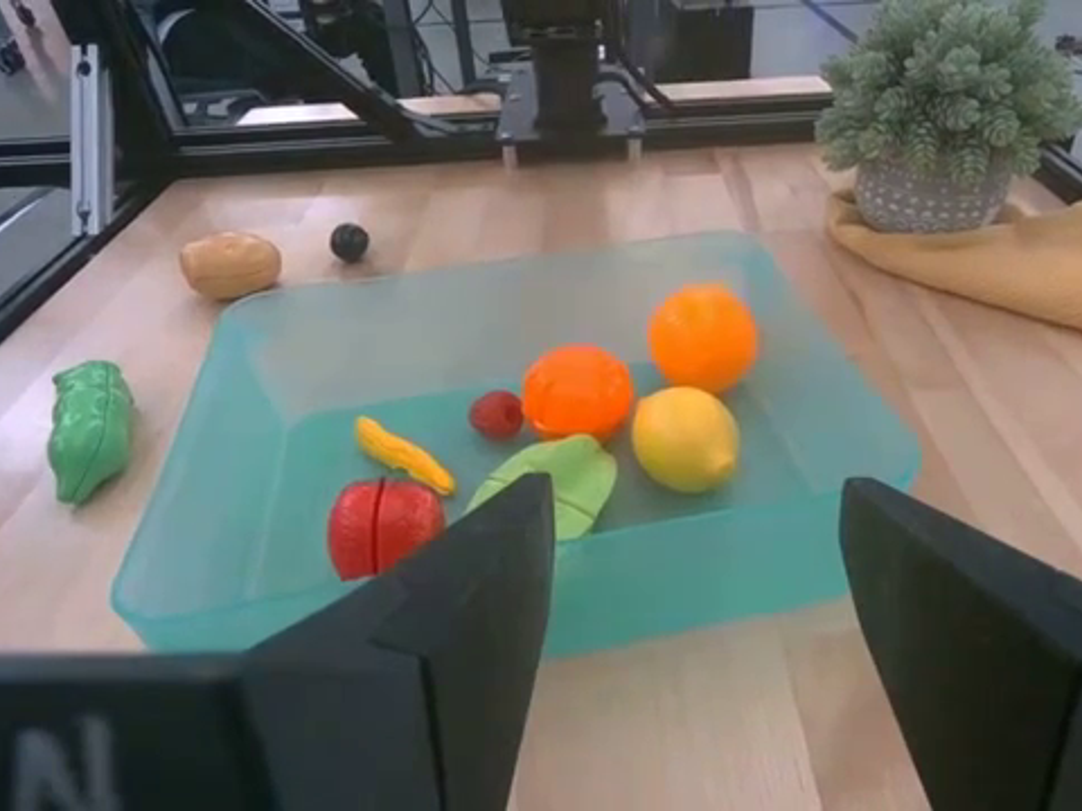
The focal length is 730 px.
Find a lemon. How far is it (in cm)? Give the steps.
Pixel: (686, 429)
Edge pixels: (632, 440), (738, 440)
Apparent size = 738 − 632 = 106 px
Physical size ≈ 4.4 cm
Depth = focal length × physical size ÷ apparent size = 730 × 4.4 ÷ 106 = 30.3 cm
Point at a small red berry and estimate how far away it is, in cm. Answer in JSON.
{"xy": [497, 415], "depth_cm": 34.3}
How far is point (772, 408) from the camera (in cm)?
35.6
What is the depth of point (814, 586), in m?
0.26
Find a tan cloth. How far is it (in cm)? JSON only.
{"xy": [1051, 266], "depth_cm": 41.5}
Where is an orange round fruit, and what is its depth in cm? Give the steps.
Pixel: (702, 323)
Edge pixels: (650, 339), (756, 339)
Apparent size = 756 − 650 = 106 px
Physical size ≈ 5.0 cm
Depth = focal length × physical size ÷ apparent size = 730 × 5.0 ÷ 106 = 34.4 cm
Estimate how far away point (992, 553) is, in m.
0.08
